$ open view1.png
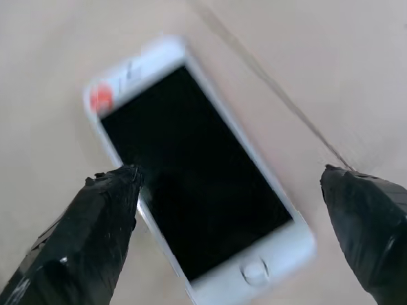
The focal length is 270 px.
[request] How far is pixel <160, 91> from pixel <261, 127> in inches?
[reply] 2
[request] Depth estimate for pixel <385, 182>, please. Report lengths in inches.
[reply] 3
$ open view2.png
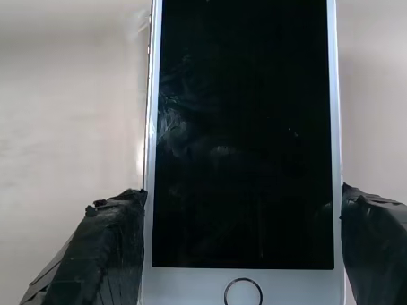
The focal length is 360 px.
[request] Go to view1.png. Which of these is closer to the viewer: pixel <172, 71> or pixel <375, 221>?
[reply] pixel <375, 221>
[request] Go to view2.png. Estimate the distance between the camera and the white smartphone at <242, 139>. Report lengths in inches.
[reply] 4
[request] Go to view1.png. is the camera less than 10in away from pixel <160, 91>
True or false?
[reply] True
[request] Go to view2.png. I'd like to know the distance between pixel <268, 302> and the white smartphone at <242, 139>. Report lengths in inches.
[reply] 2
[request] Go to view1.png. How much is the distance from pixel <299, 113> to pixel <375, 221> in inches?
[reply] 3
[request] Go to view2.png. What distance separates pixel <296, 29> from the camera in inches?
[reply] 4
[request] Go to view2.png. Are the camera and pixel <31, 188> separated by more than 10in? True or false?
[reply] False
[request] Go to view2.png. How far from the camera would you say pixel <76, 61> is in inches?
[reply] 6
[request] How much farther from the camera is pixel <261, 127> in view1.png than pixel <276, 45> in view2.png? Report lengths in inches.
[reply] 1
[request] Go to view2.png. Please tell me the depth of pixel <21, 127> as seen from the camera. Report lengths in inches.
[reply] 5
